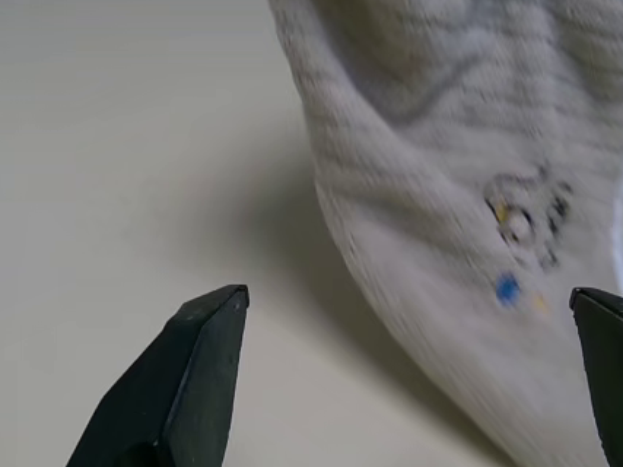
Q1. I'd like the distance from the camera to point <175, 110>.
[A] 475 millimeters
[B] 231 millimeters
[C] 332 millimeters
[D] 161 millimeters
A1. [A] 475 millimeters

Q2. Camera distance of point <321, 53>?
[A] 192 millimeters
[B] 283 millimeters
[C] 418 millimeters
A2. [A] 192 millimeters

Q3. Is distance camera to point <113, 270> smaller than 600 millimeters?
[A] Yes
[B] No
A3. [A] Yes

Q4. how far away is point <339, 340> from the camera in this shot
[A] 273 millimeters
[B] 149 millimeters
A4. [A] 273 millimeters

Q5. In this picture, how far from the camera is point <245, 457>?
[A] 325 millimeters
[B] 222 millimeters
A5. [B] 222 millimeters

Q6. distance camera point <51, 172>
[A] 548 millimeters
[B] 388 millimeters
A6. [B] 388 millimeters

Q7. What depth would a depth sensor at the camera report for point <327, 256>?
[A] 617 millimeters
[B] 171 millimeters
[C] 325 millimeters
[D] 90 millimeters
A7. [C] 325 millimeters

